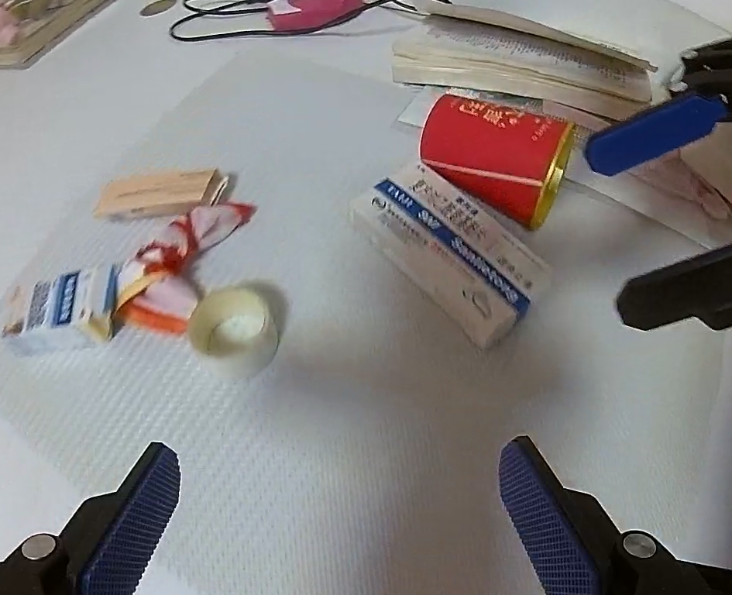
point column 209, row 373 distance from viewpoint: 23.5 cm.
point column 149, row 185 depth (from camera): 27.6 cm.
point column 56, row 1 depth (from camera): 43.6 cm.
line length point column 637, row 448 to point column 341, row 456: 15.3 cm.
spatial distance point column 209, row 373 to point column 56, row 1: 57.4 cm.
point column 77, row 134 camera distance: 34.9 cm.
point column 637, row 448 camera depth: 20.9 cm.
